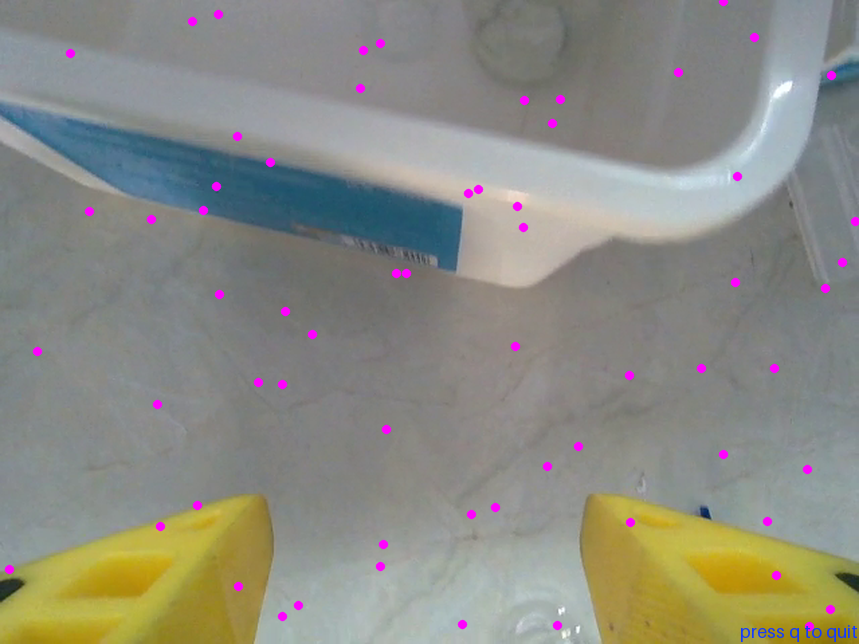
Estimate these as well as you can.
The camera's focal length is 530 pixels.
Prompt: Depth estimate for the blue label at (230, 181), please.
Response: 0.21 meters.

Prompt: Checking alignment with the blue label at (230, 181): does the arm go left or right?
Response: Left.

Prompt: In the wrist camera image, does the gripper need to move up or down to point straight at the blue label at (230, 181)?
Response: Up.

